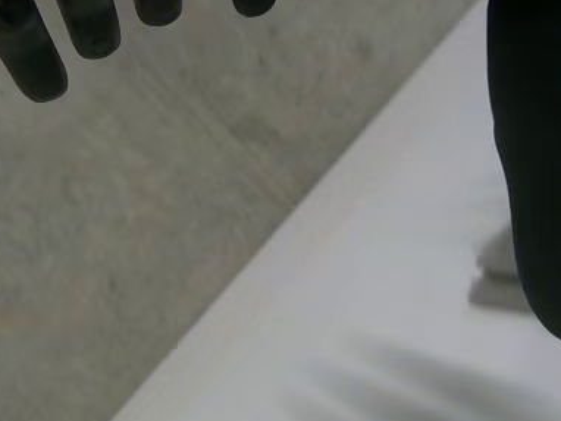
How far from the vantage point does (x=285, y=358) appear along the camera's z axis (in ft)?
1.395

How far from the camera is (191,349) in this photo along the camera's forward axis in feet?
1.949

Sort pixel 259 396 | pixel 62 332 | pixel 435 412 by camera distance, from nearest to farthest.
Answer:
1. pixel 435 412
2. pixel 259 396
3. pixel 62 332

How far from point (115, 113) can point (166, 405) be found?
0.316 meters

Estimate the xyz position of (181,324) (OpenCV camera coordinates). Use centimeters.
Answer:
(-11.3, 13.1, 65.0)

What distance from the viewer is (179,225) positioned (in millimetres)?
655

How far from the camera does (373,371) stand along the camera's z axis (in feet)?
1.096

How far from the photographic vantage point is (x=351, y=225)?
52.5 cm

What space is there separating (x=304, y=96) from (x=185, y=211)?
0.205m

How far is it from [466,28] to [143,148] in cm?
43.8

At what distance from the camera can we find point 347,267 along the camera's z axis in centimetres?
46.5

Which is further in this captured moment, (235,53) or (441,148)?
(235,53)

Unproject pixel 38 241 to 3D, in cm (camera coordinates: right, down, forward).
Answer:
(-25.4, 3.3, 60.1)

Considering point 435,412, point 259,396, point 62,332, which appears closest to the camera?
point 435,412

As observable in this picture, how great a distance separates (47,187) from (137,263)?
124 millimetres

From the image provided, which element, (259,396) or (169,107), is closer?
(259,396)

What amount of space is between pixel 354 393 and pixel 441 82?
0.427 metres

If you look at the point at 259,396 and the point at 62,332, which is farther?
the point at 62,332

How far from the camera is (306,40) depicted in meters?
0.717

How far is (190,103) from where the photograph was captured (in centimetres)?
66.4

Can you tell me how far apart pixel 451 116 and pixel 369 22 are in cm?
25.7

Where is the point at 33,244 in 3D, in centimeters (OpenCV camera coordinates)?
(-26.0, 3.6, 59.9)

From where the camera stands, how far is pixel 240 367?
470 mm
